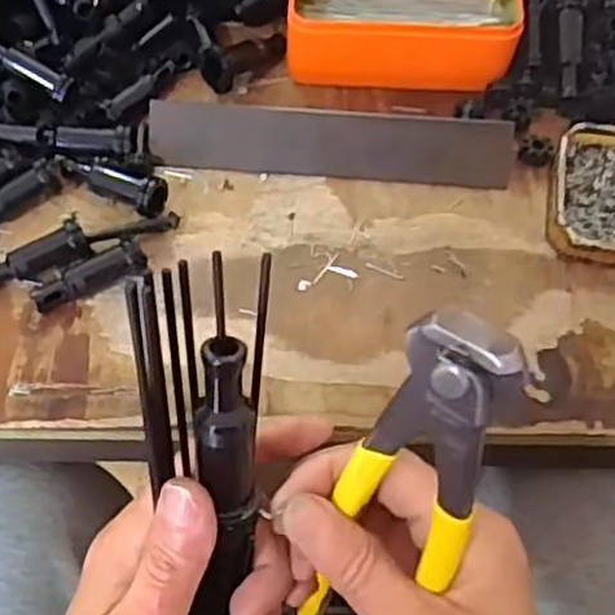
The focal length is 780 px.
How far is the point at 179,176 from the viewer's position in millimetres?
480

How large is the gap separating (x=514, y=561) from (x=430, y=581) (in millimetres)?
29

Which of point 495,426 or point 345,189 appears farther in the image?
point 345,189

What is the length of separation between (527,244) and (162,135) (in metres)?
0.228

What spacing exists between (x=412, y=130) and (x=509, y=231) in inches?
3.27

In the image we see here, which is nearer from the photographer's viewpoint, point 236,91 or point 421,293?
point 421,293

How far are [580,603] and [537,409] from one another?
0.111m

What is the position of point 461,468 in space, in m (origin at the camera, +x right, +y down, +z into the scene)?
(0.044, 0.046, 0.227)

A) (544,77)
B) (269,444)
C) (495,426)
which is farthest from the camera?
(544,77)

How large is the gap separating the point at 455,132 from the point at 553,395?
0.547ft

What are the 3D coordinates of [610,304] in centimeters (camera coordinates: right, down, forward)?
(16.6, -0.1, 44.9)

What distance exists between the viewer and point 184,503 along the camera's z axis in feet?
0.767

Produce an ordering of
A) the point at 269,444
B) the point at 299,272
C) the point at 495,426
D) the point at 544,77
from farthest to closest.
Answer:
1. the point at 544,77
2. the point at 299,272
3. the point at 495,426
4. the point at 269,444

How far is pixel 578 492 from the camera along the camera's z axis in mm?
462

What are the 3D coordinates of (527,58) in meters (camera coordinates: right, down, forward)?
(0.137, -0.155, 0.510)

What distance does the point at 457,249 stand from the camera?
1.519 ft

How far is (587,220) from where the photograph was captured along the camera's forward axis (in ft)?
1.533

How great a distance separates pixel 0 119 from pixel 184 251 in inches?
5.44

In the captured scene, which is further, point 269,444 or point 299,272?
point 299,272

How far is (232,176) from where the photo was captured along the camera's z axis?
1.579ft

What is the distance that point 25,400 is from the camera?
15.80 inches

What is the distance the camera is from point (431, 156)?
0.483 metres

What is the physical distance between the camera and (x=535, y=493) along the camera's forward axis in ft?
1.539
